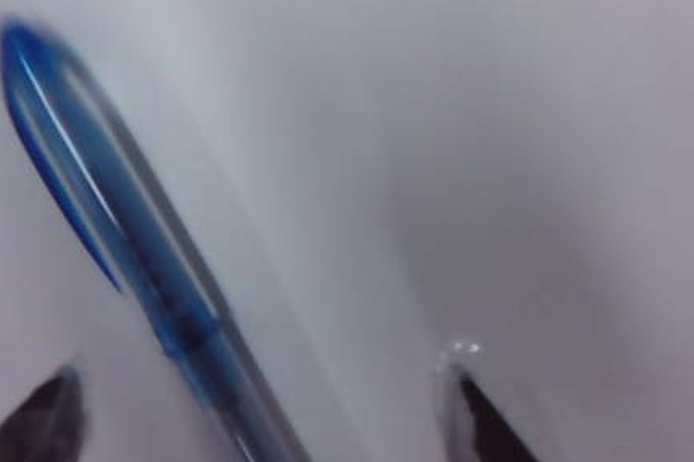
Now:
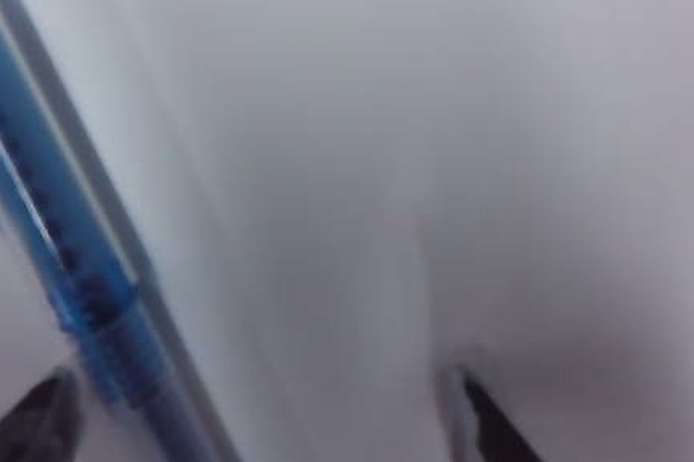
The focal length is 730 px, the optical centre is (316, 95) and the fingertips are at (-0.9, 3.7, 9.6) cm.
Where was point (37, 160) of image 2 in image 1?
[140, 228]
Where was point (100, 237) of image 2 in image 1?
[189, 284]
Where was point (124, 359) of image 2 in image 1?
[212, 375]
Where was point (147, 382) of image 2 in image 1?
[230, 392]
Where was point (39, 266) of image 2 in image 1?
[146, 307]
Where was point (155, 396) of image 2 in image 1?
[237, 404]
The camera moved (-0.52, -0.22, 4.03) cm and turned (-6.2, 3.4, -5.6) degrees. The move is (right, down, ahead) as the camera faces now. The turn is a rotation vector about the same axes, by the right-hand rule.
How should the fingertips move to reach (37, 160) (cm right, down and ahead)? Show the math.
In image 1: (140, 228)
Lens distortion: small
With the camera's turn undone = (140, 228) rotated by (6.2, -3.4, 5.6) degrees = (88, 129)
Parallax in x = 88 − 37 = 51 px
Pixels from centre = 88 − 316 = -228 px
Depth = (focal length × move right − pixels from centre × move ahead) ÷ parallax = (730 × (-0.52) − (-228) × 4.03) ÷ 51 = (-379.6 − (-918.84)) ÷ 51 = 539.24 ÷ 51 = 10.6 cm
Right of the camera = (x − centre x) × depth ÷ focal length = (37 − 316) × 10.6 ÷ 730 = -4.1 cm
Down from the camera = (y − centre y) × depth ÷ focal length = (160 − 95) × 10.6 ÷ 730 = 0.9 cm
From the fingertips = (right, down, depth) − fingertips = (-4.1, 0.9, 10.6) − (-0.9, 3.7, 9.6) = (-3.2, -2.8, 1.0) cm
Between the fingers? no
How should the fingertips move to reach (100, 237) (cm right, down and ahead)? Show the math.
In image 1: (189, 284)
Lens distortion: small
With the camera's turn undone = (189, 284) rotated by (6.2, -3.4, 5.6) degrees = (133, 188)
Parallax in y = 188 − 237 = -49 px
Pixels from centre = 188 − 95 = 93 px
Depth = (focal length × move down − pixels from centre × move ahead) ÷ parallax = (730 × (-0.22) − 93 × 4.03) ÷ (-49) = (-160.6 − 374.79) ÷ (-49) = -535.39 ÷ (-49) = 10.9 cm
Right of the camera = (x − centre x) × depth ÷ focal length = (100 − 316) × 10.9 ÷ 730 = -3.2 cm
Down from the camera = (y − centre y) × depth ÷ focal length = (237 − 95) × 10.9 ÷ 730 = 2.1 cm
From the fingertips = (right, down, depth) − fingertips = (-3.2, 2.1, 10.9) − (-0.9, 3.7, 9.6) = (-2.3, -1.6, 1.3) cm
Between the fingers? no
